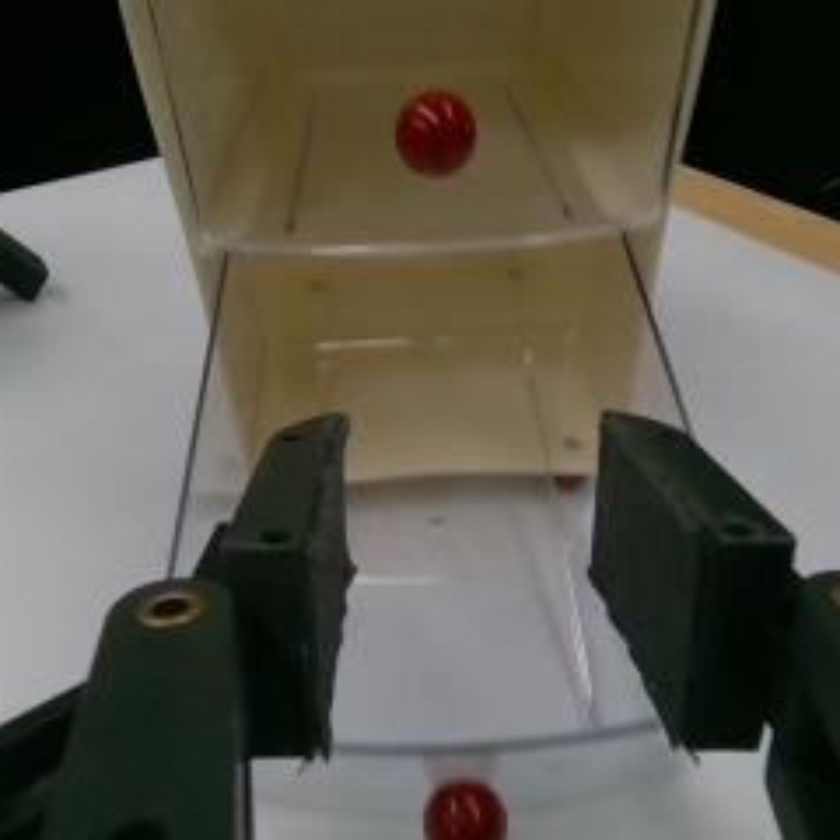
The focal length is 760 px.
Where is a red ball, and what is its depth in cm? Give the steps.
Position in the image: (439, 124)
Edge pixels: (435, 89), (435, 173)
Size in the image = 173 − 89 = 84 px
Real size ≈ 1.6 cm
Depth = focal length × real size / size in the image = 760 × 1.6 / 84 = 14.5 cm
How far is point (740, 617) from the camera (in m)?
0.07
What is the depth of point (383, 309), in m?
0.34
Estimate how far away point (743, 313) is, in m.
0.36
